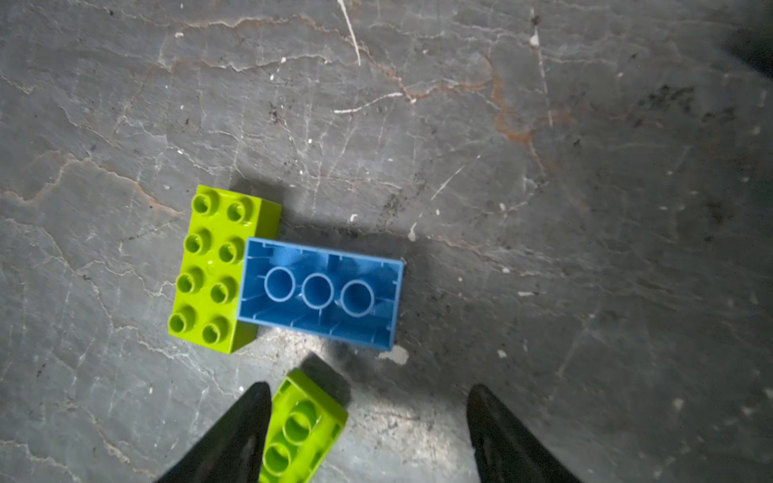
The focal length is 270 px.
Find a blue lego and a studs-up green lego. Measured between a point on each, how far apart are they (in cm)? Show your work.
Blue lego: pixel (320, 292), depth ~ 11.0 cm
Studs-up green lego: pixel (232, 217), depth ~ 11.3 cm
Gap in the image plane ~ 4.7 cm
Depth gap = 11.3 - 11.0 = 0.3 cm
Straight-line distance = sqrt(gap in the image plane**2 + depth gap**2) = sqrt(4.7**2 + 0.3**2) = 4.7 cm
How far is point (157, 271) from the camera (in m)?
0.143
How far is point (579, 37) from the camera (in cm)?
11.3
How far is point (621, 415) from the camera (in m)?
0.107
